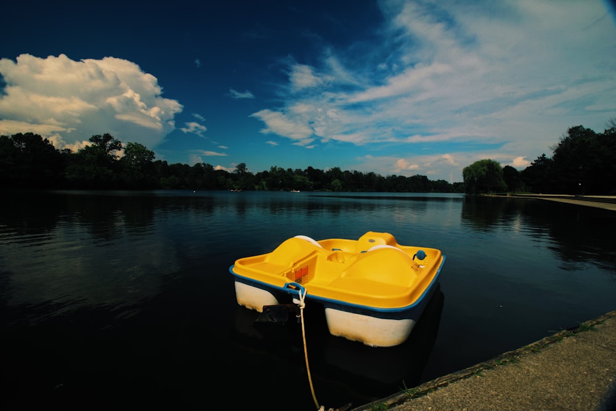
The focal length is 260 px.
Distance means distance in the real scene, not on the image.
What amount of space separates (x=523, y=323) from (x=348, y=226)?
618 inches

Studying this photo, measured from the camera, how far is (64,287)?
25.1 feet

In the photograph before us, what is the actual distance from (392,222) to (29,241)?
25.5 meters

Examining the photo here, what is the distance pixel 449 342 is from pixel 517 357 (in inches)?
65.9

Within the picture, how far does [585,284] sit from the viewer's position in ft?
27.8

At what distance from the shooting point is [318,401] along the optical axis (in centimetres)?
376

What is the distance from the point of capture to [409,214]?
106 ft

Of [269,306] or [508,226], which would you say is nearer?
[269,306]

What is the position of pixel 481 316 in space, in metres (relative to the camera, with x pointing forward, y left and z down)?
(6.45, -4.36, 2.79)

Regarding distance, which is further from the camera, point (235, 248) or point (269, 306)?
point (235, 248)

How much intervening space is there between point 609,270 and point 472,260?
4.62 metres

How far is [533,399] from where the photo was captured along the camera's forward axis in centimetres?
299

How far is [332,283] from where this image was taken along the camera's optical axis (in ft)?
17.2

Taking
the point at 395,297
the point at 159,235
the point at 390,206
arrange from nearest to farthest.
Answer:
the point at 395,297 < the point at 159,235 < the point at 390,206

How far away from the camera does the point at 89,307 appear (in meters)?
6.52

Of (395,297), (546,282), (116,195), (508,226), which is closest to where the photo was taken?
(395,297)

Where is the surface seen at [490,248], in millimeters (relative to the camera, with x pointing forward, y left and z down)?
(13766, -9809, 2316)

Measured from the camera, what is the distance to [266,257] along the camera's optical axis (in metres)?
7.02

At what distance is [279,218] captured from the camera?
26.0 metres

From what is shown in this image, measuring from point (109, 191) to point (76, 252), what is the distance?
82.8m

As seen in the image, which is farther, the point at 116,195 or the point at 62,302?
the point at 116,195

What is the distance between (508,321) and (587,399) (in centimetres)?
361

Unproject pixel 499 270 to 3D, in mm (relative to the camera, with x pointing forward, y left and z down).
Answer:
(10109, -7568, 2551)
